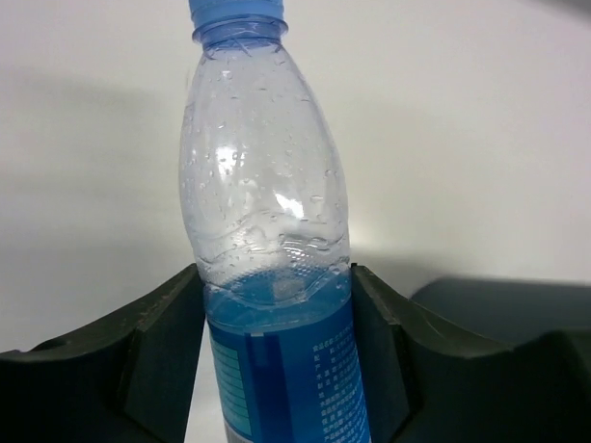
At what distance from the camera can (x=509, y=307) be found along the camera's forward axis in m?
0.25

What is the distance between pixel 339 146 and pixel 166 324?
254 mm

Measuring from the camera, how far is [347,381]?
125 mm

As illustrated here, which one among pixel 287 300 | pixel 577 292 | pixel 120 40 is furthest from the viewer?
pixel 120 40

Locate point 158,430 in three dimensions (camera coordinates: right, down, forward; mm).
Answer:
(-34, 51, 91)

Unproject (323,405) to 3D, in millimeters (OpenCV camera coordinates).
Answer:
(9, 58, 118)

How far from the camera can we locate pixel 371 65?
0.33m

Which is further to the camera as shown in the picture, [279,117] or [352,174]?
[352,174]

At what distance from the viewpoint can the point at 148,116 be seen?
271mm

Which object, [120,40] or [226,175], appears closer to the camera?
[226,175]

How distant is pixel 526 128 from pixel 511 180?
6.1 centimetres

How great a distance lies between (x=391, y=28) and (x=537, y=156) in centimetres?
21.3

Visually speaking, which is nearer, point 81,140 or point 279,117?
point 279,117

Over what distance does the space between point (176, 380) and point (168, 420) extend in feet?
0.03

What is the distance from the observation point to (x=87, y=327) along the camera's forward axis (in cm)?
8.3

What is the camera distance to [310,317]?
116 millimetres

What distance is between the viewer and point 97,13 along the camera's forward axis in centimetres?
26.0

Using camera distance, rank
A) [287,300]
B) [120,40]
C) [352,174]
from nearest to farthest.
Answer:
[287,300] < [120,40] < [352,174]

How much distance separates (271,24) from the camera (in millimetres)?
120

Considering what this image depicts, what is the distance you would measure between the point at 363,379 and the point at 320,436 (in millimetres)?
22

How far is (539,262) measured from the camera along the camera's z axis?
15.96 inches

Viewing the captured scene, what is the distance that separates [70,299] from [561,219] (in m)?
0.48

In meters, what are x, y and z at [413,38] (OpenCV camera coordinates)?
(0.110, -0.171, 0.351)
